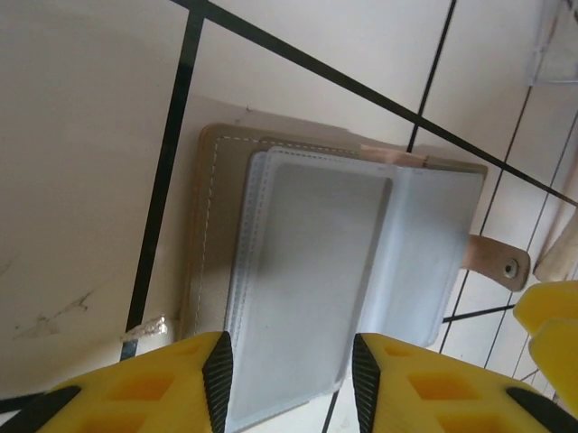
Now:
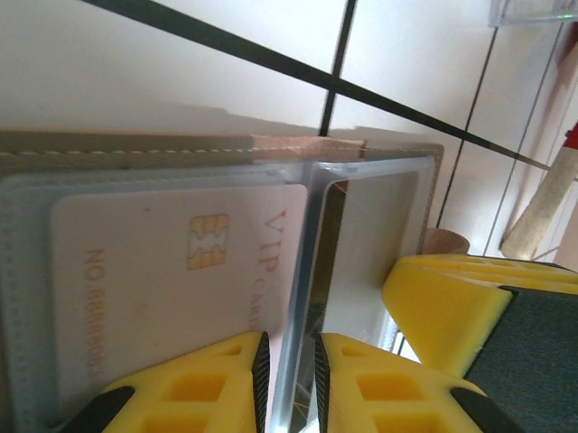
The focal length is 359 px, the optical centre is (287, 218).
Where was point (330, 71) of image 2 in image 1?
[416, 112]
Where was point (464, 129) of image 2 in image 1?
[504, 161]
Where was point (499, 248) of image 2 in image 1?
[533, 271]
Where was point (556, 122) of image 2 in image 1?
out of view
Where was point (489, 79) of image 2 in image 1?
[525, 124]
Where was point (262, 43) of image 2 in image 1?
[383, 94]
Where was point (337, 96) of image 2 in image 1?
[419, 128]
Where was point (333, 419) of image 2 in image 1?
on the gripper
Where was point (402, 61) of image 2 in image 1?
[461, 108]
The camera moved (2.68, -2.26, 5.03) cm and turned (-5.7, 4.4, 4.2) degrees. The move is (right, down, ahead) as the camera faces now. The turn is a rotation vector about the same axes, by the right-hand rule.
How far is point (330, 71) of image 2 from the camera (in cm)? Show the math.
In image 1: (416, 112)
Lens distortion: small
Corrected for the turn = (416, 112) rotated by (5.7, -4.4, -4.2) degrees = (380, 67)
Parallax in x = 380 - 330 = 50 px
Pixels from centre = 380 - 287 = 93 px
Depth = (focal length × move right - pixels from centre × move ahead) / parallax = (359 × 2.68 - 93 × 5.03) / 50 = (962.12 - 467.79) / 50 = 494.33 / 50 = 9.9 cm
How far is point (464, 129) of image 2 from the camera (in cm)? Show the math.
In image 1: (504, 161)
Lens distortion: small
Corrected for the turn = (504, 161) rotated by (5.7, -4.4, -4.2) degrees = (466, 112)
Parallax in y = 112 - 129 = -17 px
Pixels from centre = 112 - 218 = -106 px
Depth = (focal length × move down - pixels from centre × move ahead) / parallax = (359 × (-2.26) - (-106) × 5.03) / (-17) = (-811.34 - (-533.18)) / (-17) = -278.16 / (-17) = 16.4 cm
